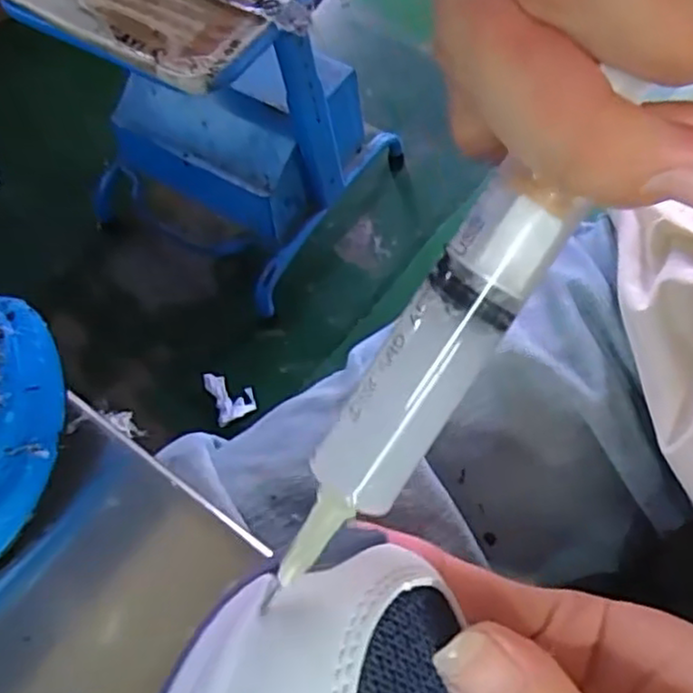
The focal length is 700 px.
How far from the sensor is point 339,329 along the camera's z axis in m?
1.122

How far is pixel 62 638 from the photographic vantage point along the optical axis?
24.6 centimetres

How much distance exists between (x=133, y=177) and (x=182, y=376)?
32.7 cm

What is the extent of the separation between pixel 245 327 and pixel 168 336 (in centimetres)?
12.8

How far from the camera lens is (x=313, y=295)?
1.128 metres

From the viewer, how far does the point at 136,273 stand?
1179 mm

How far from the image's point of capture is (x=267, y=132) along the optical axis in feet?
3.267

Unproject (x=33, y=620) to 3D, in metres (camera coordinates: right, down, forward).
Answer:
(-0.099, 0.085, 0.249)

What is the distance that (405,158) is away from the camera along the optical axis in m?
1.217

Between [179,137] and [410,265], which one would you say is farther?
[410,265]

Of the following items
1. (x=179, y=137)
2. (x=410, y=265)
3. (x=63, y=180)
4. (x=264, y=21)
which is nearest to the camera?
(x=264, y=21)

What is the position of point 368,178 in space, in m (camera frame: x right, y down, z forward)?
(0.038, -0.294, 1.195)

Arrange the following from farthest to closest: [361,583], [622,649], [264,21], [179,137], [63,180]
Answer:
[63,180]
[179,137]
[264,21]
[622,649]
[361,583]

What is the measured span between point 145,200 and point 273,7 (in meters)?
0.434

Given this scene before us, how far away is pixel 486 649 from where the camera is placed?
132 millimetres

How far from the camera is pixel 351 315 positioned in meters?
1.125

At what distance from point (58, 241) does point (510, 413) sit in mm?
1096

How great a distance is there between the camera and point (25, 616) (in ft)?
0.816

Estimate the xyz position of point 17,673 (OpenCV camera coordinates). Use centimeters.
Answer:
(-10.0, 9.8, 24.3)

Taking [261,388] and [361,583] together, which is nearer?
[361,583]

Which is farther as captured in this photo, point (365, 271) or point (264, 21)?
point (365, 271)

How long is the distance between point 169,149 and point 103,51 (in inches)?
10.18

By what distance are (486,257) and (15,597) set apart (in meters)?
0.211
